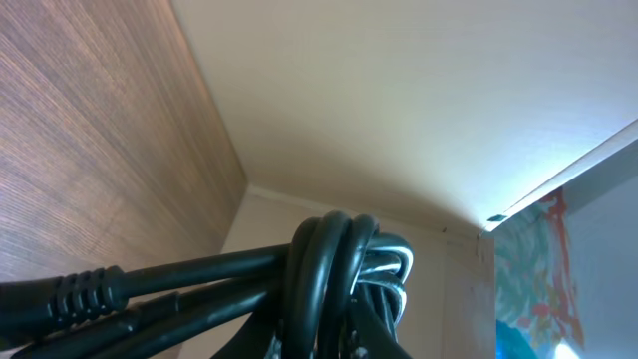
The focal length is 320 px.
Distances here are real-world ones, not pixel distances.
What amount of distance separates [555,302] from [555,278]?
0.618 ft

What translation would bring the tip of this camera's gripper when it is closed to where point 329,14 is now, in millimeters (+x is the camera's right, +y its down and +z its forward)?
(15, -273, 368)

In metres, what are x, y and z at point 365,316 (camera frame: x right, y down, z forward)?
(0.010, 0.030, 0.070)

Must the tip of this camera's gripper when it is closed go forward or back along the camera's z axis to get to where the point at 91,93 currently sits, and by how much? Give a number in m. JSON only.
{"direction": "forward", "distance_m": 0.310}

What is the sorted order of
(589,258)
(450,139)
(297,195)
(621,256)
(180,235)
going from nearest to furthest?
(450,139) → (180,235) → (297,195) → (621,256) → (589,258)

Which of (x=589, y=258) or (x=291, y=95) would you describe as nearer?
(x=291, y=95)

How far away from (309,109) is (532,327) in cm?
273.2

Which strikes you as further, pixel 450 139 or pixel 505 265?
pixel 505 265

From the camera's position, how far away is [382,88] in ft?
1.845

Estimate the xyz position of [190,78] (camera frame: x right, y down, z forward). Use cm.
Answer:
(-24.2, -19.2, 60.5)

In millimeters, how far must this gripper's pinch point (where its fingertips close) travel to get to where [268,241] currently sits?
902

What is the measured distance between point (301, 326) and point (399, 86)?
1.733 feet

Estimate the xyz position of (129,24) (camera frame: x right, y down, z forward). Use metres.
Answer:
(-0.262, -0.215, 0.440)

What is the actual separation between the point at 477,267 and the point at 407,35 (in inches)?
29.19

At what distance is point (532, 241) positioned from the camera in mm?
2738

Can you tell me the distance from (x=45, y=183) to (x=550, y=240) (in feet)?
10.858

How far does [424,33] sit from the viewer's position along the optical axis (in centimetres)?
45.3

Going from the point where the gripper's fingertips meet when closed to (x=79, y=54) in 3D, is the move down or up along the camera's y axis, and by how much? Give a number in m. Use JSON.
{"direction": "up", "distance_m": 0.183}

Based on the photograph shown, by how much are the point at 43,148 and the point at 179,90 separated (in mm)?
262

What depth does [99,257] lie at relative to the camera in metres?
0.483

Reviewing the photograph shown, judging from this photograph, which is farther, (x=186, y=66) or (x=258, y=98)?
(x=258, y=98)

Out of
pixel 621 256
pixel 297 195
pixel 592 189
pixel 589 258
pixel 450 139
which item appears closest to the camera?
pixel 450 139

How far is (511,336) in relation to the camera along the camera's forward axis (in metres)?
2.334

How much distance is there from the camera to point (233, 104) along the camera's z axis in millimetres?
701

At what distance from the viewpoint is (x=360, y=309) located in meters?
0.074

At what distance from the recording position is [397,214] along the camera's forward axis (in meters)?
0.970

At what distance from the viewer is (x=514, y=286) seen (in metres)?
2.588
